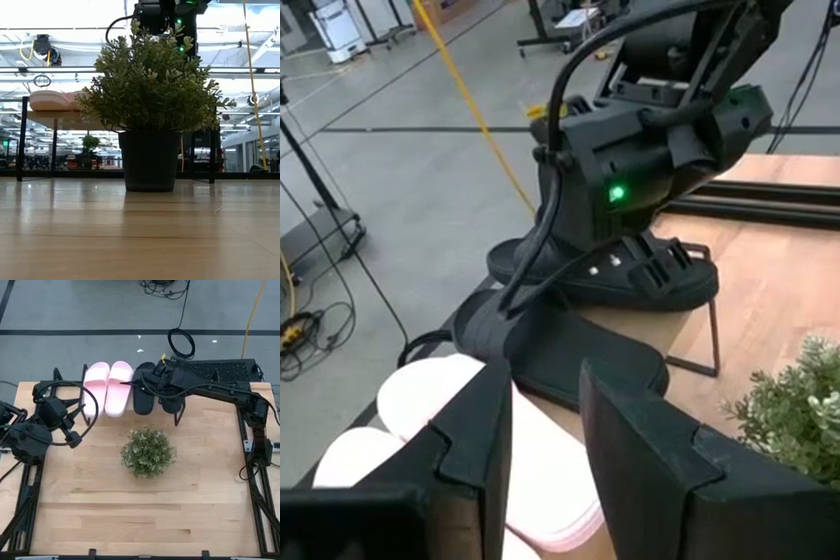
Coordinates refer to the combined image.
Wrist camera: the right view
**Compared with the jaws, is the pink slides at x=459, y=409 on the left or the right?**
It's left for the pink slides at x=459, y=409.

